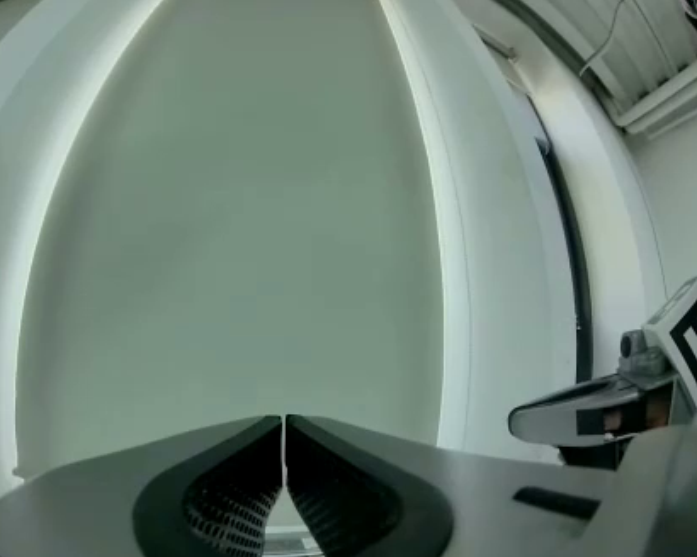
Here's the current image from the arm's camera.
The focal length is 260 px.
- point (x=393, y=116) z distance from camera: 618 mm.
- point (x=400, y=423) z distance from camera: 458 mm.
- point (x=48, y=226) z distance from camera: 259 mm.
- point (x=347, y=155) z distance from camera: 529 mm.
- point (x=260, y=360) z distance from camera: 381 mm.
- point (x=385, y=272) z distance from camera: 502 mm.
